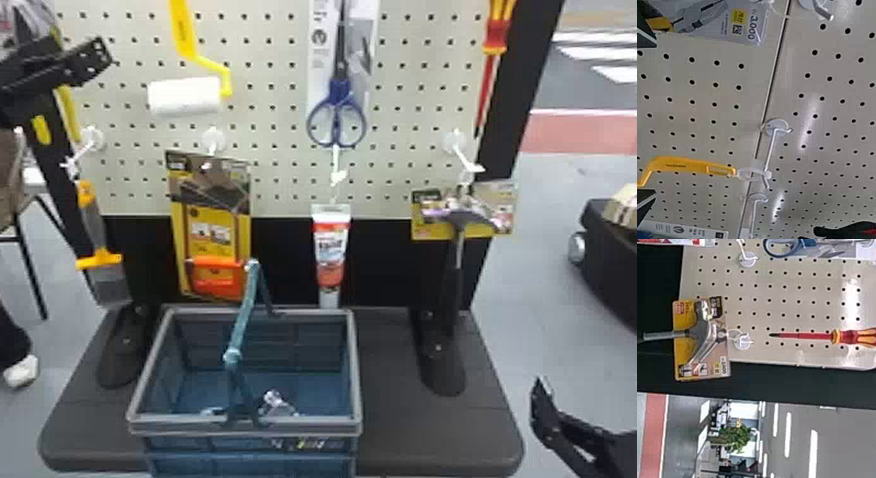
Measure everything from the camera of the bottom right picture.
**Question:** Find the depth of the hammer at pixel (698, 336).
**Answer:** 38.3 centimeters

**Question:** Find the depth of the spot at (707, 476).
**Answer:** 527.1 centimeters

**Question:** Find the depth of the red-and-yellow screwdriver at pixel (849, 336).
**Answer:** 40.0 centimeters

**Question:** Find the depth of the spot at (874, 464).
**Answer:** 332.6 centimeters

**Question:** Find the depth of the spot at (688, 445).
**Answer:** 409.5 centimeters

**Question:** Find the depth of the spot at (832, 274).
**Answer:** 49.9 centimeters

